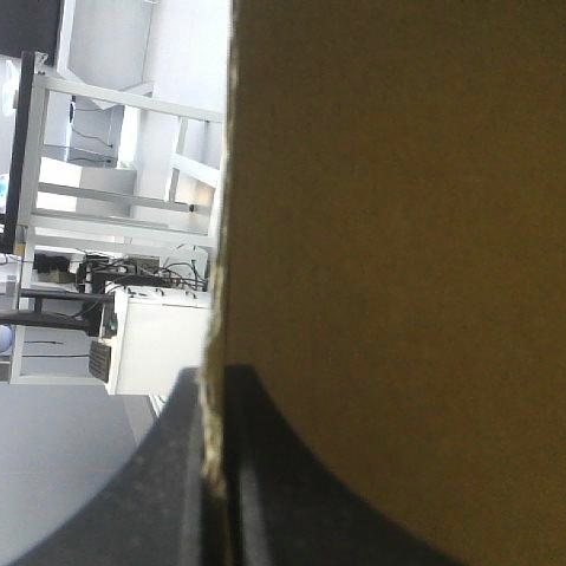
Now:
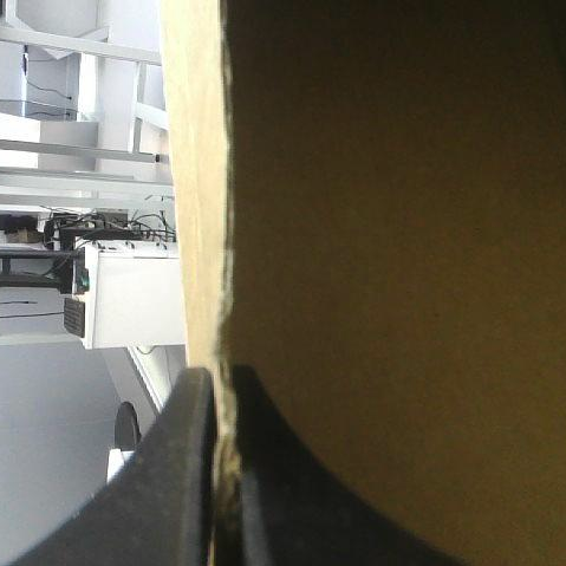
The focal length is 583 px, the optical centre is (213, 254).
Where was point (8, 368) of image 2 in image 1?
[30, 408]
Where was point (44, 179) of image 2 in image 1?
[81, 222]
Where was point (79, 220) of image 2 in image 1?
[111, 264]
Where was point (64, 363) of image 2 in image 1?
[85, 407]
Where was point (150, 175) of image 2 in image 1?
[183, 224]
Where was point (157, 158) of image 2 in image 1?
[192, 208]
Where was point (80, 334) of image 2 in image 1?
[104, 379]
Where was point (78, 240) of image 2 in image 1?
[109, 284]
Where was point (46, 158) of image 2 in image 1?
[84, 203]
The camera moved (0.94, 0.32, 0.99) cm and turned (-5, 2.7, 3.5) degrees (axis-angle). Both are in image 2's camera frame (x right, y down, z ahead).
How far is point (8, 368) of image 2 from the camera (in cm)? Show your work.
Same point in image 1: (30, 408)
Lens distortion: small
With the camera's turn undone = (30, 408) rotated by (5, -2.7, -3.5) degrees = (12, 368)
Disparity in x = 12 - 8 = 4 px, too small to triangulate
Depth by eye ≈ 360.6 cm
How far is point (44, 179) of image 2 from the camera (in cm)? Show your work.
Same point in image 1: (81, 222)
Lens distortion: small
With the camera's turn undone = (81, 222) rotated by (5, -2.7, -3.5) degrees = (47, 179)
Disparity in x = 47 - 44 = 3 px, too small to triangulate
Depth by eye ≈ 269.0 cm
